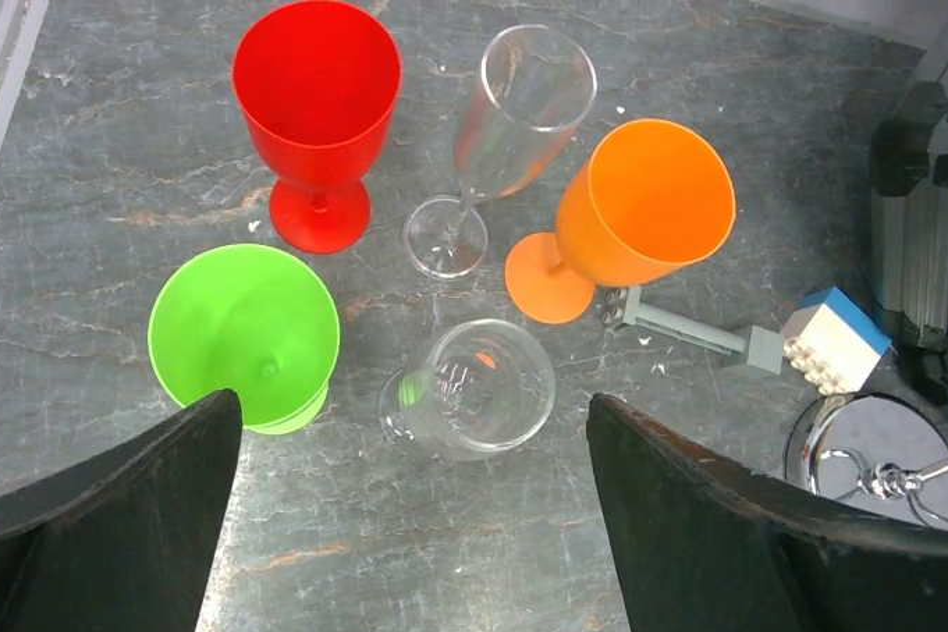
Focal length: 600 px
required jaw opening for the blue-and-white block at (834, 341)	72 millimetres
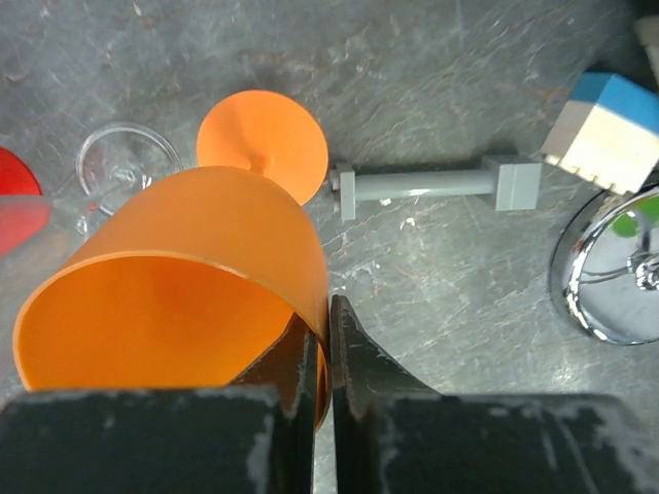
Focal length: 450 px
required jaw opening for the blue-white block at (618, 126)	70 millimetres
